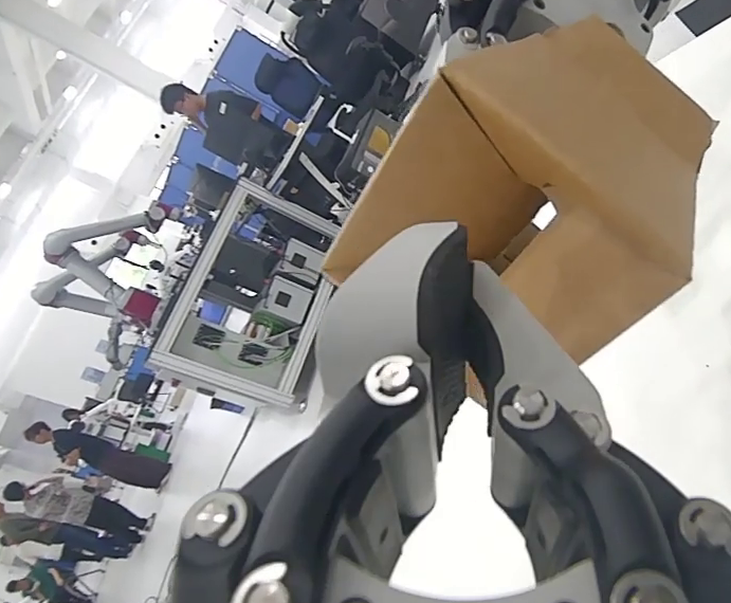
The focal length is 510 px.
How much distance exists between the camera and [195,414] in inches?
241.76

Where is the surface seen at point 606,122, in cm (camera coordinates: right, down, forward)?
(7.3, -5.5, 14.1)

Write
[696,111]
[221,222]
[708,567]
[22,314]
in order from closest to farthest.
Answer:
[708,567]
[696,111]
[221,222]
[22,314]

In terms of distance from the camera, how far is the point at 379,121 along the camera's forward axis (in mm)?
3197

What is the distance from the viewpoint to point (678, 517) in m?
0.066

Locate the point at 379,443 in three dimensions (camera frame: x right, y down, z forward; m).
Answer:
(0.002, 0.022, 0.081)

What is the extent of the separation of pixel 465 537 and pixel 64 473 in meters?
6.257

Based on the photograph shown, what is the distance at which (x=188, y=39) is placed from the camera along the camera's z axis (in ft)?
21.592

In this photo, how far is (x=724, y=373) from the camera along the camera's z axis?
298 millimetres

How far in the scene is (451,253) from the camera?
110 mm

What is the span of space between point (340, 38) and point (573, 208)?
159.57 inches

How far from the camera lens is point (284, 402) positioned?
121.28 inches

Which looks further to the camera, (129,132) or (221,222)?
(129,132)

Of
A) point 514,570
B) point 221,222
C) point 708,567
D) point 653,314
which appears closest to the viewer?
point 708,567

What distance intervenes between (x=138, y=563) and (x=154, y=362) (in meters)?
3.686

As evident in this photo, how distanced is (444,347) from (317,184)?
11.065 ft

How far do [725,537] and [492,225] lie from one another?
0.104m

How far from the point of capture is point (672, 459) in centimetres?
31.1

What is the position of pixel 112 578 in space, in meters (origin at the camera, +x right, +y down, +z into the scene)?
(-2.762, 3.031, 6.090)

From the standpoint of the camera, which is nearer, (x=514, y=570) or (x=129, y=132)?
(x=514, y=570)

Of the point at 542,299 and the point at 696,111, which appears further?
the point at 696,111

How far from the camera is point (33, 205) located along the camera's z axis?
655.0 centimetres

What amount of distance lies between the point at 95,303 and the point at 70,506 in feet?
9.946
